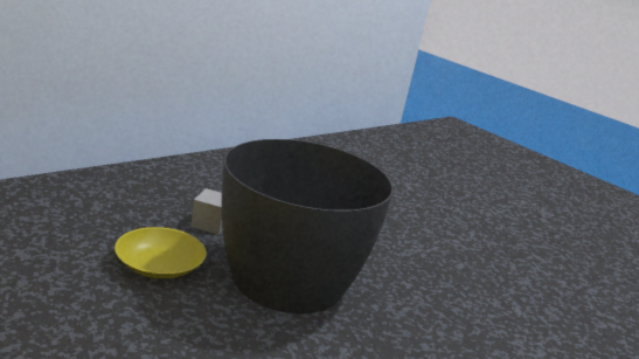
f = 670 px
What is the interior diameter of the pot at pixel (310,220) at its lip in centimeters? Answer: 18.2
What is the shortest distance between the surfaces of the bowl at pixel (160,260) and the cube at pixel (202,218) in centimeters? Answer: 5.5
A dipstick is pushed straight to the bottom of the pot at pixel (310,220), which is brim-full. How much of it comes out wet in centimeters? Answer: 13.4
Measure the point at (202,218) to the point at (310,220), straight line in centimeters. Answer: 24.2
